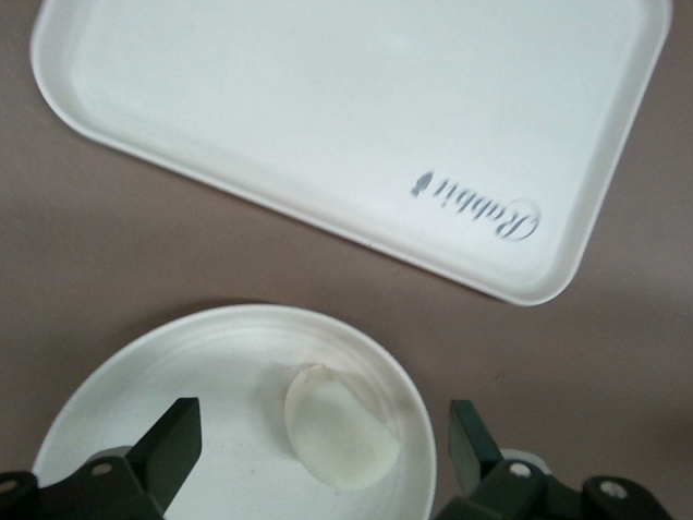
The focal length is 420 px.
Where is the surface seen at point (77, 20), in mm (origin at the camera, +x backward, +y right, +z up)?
(-191, -121, 108)

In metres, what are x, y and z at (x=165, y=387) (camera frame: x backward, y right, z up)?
(-0.208, -0.090, -0.063)

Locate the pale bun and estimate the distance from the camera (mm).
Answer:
(339, 427), 193 mm

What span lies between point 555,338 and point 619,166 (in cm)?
12.4

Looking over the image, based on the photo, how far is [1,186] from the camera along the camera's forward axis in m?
0.20

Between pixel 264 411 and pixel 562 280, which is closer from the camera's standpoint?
pixel 264 411

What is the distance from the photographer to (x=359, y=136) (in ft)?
0.76

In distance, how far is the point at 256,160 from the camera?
8.62 inches

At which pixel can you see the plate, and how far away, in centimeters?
(207, 381), 21.3 centimeters

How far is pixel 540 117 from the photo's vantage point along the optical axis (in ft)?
0.86

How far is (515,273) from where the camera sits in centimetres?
26.9

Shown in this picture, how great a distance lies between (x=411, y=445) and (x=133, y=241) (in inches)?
7.14

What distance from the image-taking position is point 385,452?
0.630 ft

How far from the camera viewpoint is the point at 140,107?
0.662ft

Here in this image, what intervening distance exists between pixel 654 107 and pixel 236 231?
0.29m

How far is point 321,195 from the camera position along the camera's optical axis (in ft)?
0.76

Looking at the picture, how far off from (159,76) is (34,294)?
0.12 metres

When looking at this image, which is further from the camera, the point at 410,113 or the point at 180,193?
the point at 410,113

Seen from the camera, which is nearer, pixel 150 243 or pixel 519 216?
pixel 150 243
